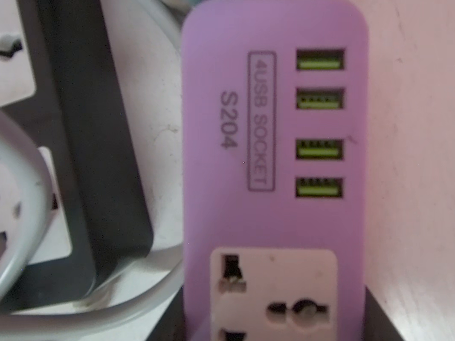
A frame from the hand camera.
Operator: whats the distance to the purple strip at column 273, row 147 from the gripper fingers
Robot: Approx. 5.5cm
